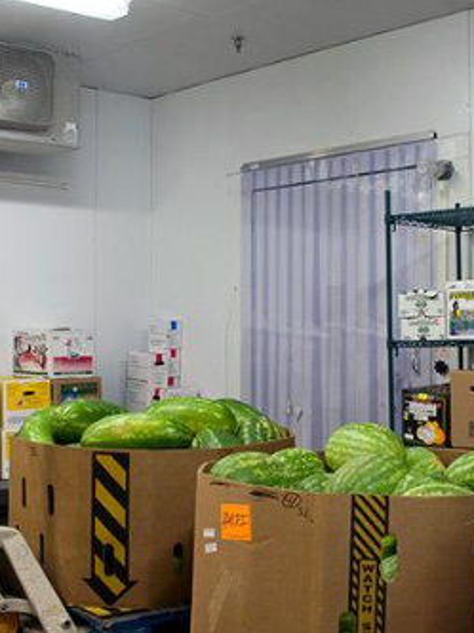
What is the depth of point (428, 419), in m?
4.906
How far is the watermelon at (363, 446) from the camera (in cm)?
360.2
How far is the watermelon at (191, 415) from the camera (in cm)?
428.5
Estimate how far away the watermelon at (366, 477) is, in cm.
307.4
